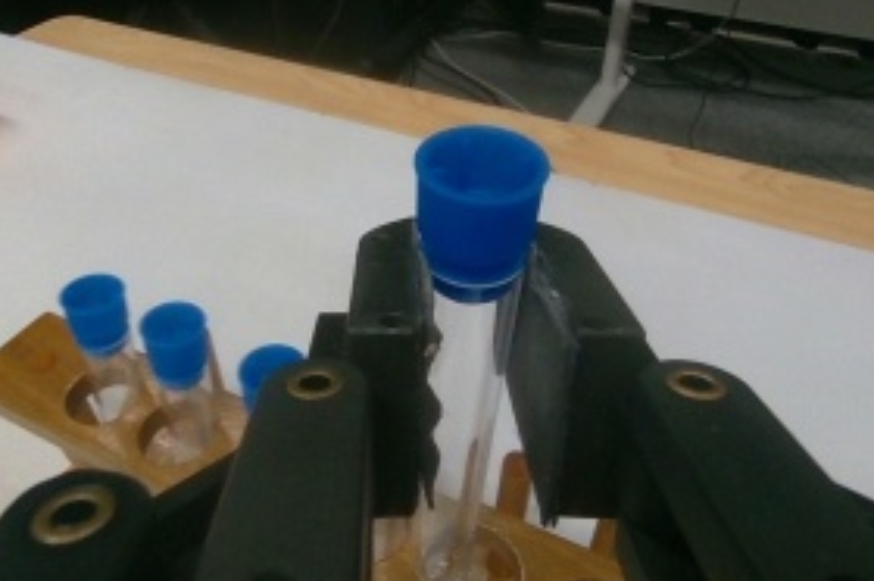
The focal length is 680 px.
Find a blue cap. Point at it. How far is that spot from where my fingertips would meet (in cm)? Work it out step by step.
Where the fingertips would meet: at (452, 295), depth ≈ 11.2 cm
Blue cap: at (176, 320), depth ≈ 17.2 cm
Forward = object depth - fingertip depth = 17.2 - 11.2 = 6.0 cm
Right of the fingertips ≈ -6.5 cm
Down from the fingertips ≈ 1.1 cm
Straight-line distance = √(forward² + right² + down²) = √(6.0² + (-6.5)² + 1.1²) = 8.9 cm
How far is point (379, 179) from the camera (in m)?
0.429
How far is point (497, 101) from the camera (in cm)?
173.7
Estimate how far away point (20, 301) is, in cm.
35.6
